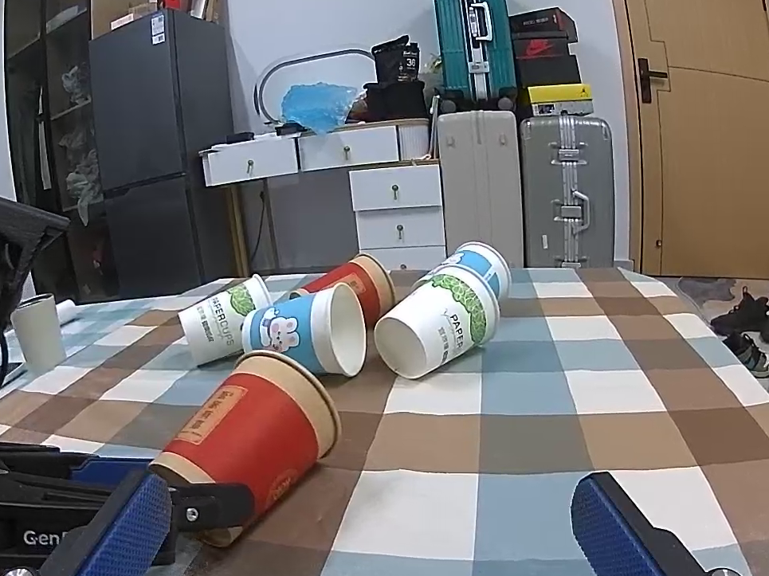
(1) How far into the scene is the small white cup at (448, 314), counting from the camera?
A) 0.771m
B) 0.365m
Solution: B
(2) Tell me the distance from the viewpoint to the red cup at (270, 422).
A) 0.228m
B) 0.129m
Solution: A
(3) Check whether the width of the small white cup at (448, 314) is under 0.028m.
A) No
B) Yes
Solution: A
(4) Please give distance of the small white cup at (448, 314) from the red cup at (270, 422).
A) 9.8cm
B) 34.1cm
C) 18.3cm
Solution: C
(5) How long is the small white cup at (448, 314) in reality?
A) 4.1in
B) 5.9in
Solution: A
